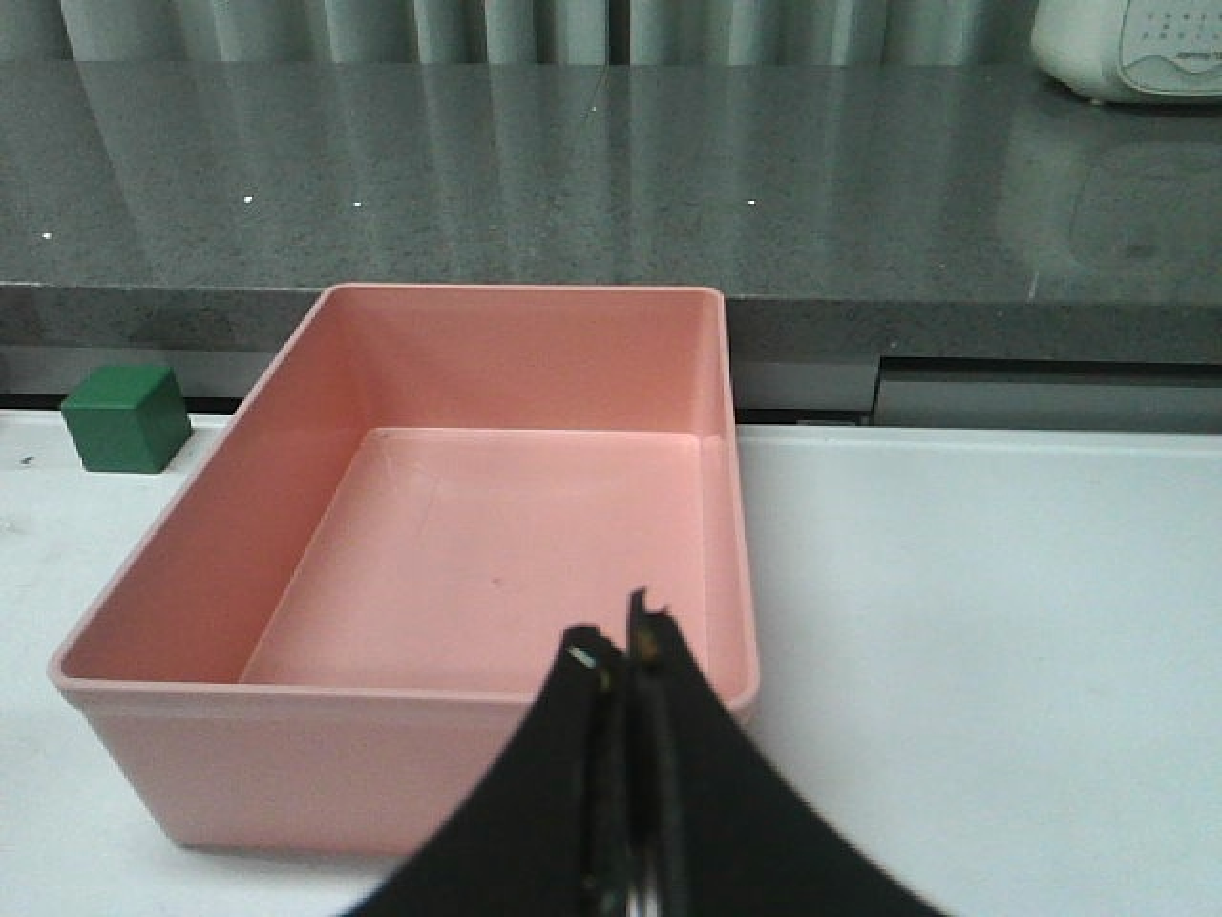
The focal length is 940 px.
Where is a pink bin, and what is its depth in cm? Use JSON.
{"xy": [451, 478], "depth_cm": 57.1}
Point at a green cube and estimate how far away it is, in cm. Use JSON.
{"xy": [125, 415], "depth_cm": 56.5}
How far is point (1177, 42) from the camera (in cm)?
85.5
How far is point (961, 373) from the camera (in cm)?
61.0
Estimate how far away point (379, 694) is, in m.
0.308
